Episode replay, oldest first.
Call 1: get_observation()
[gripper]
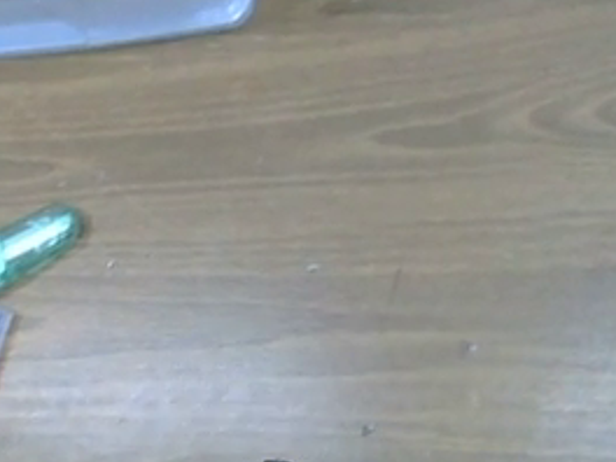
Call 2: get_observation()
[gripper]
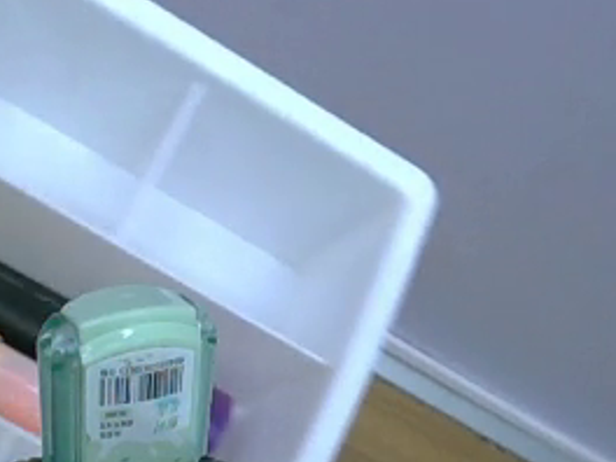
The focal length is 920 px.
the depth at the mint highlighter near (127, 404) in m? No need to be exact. It's 0.12 m away.
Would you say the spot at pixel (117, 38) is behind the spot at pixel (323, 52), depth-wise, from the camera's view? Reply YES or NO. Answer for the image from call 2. NO.
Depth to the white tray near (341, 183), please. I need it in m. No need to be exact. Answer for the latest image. Around 0.26 m.
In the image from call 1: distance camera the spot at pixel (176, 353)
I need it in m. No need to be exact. Looks like 0.38 m.
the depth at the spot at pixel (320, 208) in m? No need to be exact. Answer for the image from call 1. It's roughly 0.38 m from the lens.
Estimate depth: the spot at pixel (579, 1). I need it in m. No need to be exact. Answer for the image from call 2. I'd say 0.35 m.
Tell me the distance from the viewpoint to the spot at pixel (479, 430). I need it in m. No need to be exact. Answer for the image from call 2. The camera is 0.57 m from the spot at pixel (479, 430).
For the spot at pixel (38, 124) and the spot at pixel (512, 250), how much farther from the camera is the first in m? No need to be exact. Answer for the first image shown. Approximately 0.07 m.
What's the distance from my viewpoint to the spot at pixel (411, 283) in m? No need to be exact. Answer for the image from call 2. 0.52 m or so.
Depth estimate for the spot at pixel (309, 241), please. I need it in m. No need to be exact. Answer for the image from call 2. I'd estimate 0.28 m.
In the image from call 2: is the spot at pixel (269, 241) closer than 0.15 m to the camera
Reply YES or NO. NO.
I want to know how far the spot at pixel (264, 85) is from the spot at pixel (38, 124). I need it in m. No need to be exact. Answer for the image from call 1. The distance is about 0.11 m.
